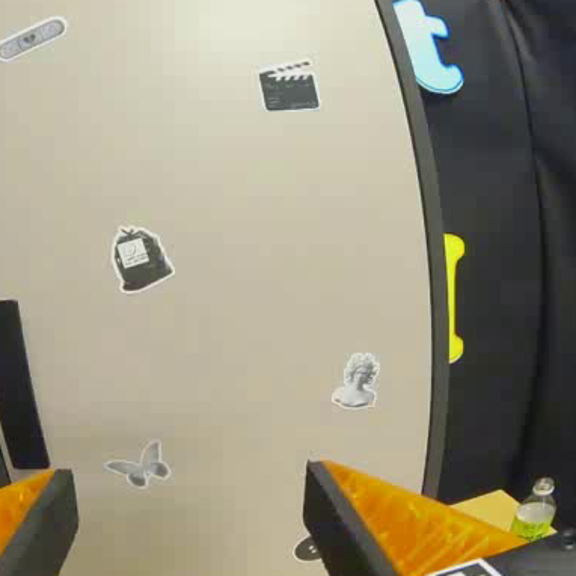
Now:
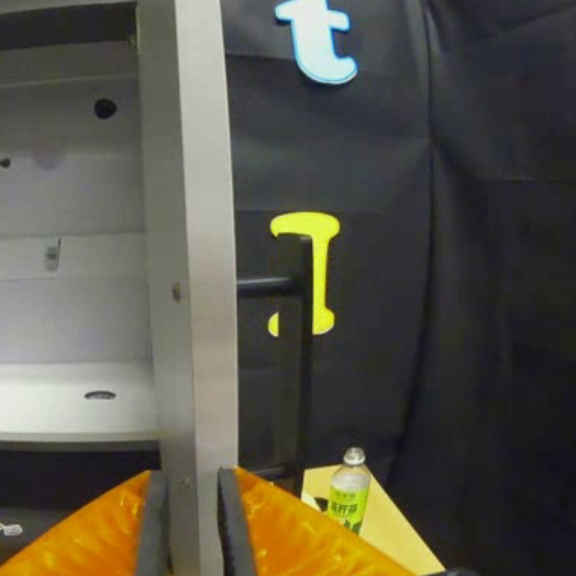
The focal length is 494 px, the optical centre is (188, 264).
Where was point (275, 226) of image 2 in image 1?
hidden
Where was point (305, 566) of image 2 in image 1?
on the gripper
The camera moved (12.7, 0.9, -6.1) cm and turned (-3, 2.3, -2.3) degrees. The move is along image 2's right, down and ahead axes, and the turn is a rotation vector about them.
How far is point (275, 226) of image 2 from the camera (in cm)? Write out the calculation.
Match in image 1: hidden, so can't triangulate
Estimated depth ≈ 104.7 cm
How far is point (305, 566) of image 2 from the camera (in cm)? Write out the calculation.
Match in image 1: it moves with the camera, so can't triangulate
Estimated depth ≈ 8.0 cm
